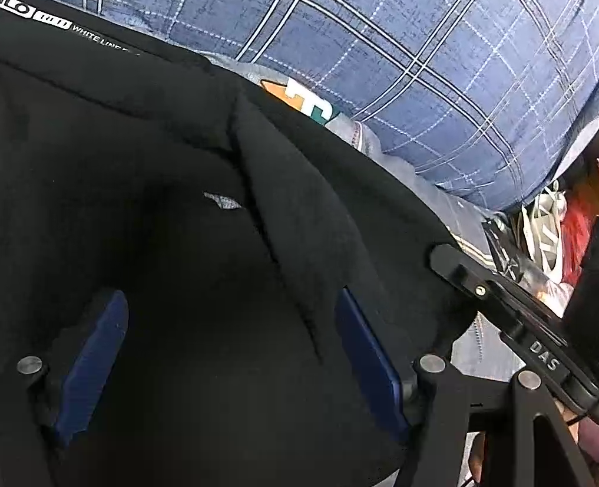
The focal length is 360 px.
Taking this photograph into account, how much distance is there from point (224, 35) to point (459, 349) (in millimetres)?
426

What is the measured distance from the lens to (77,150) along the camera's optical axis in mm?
154

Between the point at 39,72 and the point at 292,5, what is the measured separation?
206mm

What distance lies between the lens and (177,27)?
254 millimetres

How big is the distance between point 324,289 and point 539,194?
0.663 meters

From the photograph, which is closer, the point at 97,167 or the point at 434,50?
the point at 97,167

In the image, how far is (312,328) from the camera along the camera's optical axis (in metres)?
0.200

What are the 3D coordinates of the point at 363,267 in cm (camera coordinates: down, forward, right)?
(1.4, 19.7, 3.5)

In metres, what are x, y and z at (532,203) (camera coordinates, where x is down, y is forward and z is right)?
(-0.062, 0.647, 0.497)

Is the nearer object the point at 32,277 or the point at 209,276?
the point at 32,277

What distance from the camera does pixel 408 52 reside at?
31.4cm

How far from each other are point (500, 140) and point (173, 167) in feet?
1.538

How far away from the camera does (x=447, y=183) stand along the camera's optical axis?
0.535 m

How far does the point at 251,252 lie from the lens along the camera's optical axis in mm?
198

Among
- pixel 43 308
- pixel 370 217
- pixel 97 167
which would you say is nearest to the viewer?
pixel 43 308

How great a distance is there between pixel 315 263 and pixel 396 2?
0.246 meters

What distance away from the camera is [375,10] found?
27.0 centimetres

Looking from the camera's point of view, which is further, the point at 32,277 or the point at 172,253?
the point at 172,253

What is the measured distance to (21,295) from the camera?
12.6cm

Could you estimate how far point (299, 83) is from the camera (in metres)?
0.335

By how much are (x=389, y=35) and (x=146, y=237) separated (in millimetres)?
282

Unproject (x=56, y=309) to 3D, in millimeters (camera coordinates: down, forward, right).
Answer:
(34, 135, -106)

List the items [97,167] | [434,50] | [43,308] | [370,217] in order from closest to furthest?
[43,308], [97,167], [370,217], [434,50]
